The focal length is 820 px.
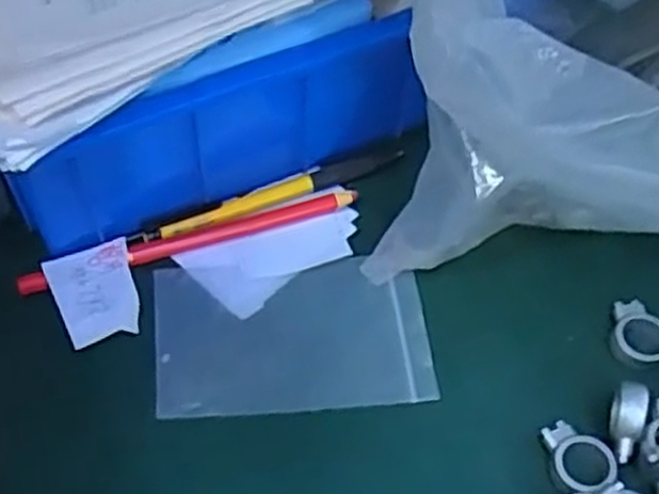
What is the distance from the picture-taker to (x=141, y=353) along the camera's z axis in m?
0.369

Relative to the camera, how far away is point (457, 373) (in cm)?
37.5

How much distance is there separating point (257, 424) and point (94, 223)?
131 millimetres

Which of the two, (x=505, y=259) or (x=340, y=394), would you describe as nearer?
(x=340, y=394)

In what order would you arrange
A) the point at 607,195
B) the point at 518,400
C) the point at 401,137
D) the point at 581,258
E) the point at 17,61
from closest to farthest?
1. the point at 607,195
2. the point at 17,61
3. the point at 518,400
4. the point at 581,258
5. the point at 401,137

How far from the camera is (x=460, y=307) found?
15.56 inches

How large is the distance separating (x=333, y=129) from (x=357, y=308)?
9.1cm

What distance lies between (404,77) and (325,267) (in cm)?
9.7

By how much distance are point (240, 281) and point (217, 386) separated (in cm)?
5.9

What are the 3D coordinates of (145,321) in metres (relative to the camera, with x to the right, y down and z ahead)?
(-0.085, 0.035, 0.378)

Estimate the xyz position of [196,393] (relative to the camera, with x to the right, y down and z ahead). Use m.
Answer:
(-0.058, 0.064, 0.355)

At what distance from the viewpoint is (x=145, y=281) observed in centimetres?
39.1

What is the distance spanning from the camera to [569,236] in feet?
1.359

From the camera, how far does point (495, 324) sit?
1.286 ft

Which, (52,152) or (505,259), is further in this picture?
(505,259)

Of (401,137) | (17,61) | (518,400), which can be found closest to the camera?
(17,61)

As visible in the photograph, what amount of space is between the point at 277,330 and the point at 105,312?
3.12 inches

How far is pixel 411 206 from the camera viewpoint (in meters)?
0.396

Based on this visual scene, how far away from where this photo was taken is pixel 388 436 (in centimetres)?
35.7

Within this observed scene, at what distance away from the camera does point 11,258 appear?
16.10 inches

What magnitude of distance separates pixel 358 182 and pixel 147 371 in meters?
0.149

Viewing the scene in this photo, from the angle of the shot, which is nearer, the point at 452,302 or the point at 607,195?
the point at 607,195

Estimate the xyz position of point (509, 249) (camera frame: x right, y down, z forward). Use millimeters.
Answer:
(89, 2, 415)
